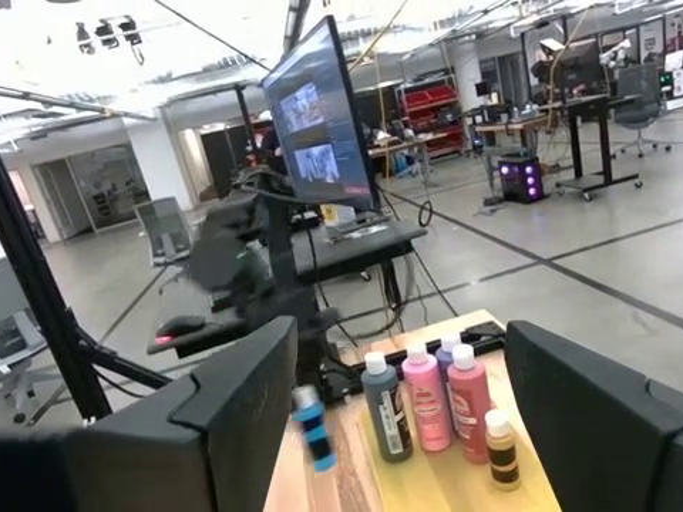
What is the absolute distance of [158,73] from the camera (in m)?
4.750

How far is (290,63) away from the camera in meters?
1.285

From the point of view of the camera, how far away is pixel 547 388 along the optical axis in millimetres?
85

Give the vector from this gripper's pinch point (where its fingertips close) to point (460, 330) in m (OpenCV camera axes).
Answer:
(0.235, 0.138, 0.854)

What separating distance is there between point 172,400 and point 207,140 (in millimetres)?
5641

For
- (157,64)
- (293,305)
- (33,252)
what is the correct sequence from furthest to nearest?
(157,64), (33,252), (293,305)

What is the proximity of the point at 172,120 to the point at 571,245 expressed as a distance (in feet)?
14.194

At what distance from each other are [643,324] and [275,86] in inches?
86.83

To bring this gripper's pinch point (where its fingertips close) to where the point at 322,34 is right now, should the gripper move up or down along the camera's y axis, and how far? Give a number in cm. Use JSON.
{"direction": "up", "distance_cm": 52.9}

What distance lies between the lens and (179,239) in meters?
4.311

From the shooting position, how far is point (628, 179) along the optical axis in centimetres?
467.3

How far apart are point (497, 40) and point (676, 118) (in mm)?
2997

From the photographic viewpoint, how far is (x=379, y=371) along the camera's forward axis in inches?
24.68

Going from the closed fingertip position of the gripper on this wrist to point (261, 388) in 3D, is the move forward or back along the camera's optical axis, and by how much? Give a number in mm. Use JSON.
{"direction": "back", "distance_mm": 30}

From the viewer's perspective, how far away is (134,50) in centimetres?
452.9

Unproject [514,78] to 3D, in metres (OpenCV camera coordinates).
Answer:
(2.087, -2.135, 5.496)

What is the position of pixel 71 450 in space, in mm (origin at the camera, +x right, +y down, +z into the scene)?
(-20, 15, 36)

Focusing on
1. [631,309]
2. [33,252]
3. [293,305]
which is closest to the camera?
[293,305]

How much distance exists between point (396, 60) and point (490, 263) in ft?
9.984

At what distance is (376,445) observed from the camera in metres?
0.701

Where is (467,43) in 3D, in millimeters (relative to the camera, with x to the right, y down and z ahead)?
(1512, -2547, 5487)

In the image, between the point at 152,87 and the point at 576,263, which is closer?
the point at 576,263

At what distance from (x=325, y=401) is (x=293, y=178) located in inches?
35.67

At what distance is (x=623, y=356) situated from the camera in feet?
7.119

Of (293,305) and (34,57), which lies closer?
(293,305)

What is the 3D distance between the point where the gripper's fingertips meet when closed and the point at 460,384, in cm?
51.6

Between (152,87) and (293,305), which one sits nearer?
(293,305)
